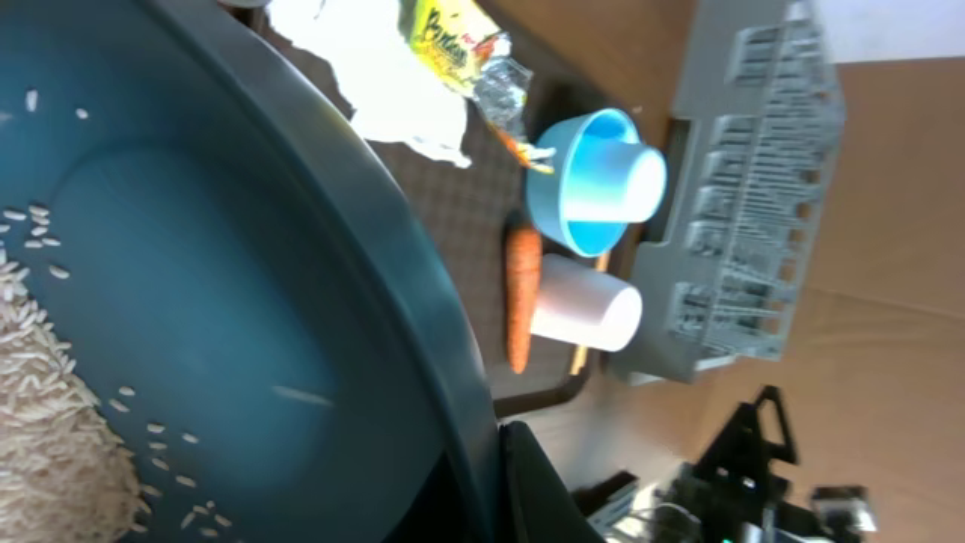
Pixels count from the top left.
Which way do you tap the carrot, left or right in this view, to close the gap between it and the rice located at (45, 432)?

left

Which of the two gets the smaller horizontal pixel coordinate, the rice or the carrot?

the rice

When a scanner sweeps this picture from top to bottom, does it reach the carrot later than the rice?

no

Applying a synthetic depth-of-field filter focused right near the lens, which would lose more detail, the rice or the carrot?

the carrot

